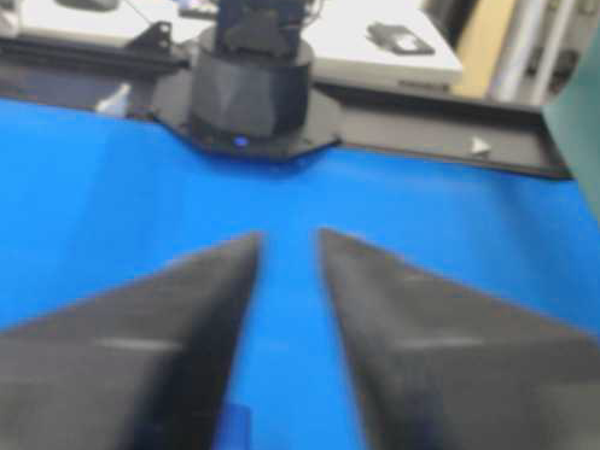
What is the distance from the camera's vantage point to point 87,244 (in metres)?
0.615

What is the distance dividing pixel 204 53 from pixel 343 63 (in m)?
0.413

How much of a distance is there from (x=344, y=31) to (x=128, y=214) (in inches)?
26.82

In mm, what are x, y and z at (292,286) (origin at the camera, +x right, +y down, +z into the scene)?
(-6, 48, 618)

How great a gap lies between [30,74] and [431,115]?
0.454 meters

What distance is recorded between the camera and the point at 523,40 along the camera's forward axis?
262.8 centimetres

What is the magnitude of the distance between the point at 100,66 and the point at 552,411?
855mm

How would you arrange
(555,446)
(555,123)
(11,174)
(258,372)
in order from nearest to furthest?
1. (555,446)
2. (258,372)
3. (11,174)
4. (555,123)

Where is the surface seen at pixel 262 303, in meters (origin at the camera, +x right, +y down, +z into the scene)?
(-0.028, 0.059, 0.595)

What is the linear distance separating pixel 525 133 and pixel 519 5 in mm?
1839

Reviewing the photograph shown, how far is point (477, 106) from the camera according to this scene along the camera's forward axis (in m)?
0.944

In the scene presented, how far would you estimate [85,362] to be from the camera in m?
0.090

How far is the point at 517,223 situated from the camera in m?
0.756

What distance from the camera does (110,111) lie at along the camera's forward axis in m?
0.792

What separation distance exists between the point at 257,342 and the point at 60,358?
0.477 m

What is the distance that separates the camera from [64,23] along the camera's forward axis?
1032 millimetres

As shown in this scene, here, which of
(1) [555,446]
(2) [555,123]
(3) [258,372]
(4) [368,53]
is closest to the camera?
(1) [555,446]

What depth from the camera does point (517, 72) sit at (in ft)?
8.793

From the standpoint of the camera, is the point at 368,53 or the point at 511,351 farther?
the point at 368,53

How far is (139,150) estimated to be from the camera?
74.7 centimetres

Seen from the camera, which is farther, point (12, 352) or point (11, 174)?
point (11, 174)

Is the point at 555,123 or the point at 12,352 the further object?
the point at 555,123

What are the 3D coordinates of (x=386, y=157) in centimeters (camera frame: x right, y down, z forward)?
(9.1, -7.1, 81.9)
